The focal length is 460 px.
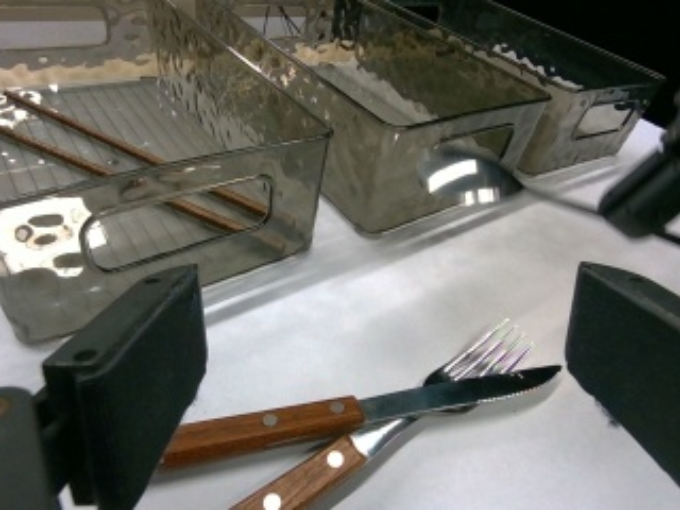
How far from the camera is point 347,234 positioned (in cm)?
29.0

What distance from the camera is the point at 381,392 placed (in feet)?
0.682

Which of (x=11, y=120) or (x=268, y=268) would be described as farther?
(x=11, y=120)

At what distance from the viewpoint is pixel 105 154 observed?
0.311m

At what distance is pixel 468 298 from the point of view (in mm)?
263

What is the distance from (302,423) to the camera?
17.7cm

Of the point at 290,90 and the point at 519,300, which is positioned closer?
the point at 519,300

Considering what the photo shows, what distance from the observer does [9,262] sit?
0.168 m

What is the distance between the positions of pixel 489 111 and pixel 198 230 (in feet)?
0.616

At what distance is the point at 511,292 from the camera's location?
27.3 cm

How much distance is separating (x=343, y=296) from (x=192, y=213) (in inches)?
4.05

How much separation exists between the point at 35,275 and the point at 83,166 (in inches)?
5.55

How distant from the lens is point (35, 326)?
0.624 ft

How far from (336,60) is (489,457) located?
17.11 inches

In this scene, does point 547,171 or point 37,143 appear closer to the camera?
point 37,143

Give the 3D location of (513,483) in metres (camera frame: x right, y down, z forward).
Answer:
(0.070, 0.093, 0.184)

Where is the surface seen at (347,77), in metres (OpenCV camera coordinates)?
(0.008, -0.188, 0.486)
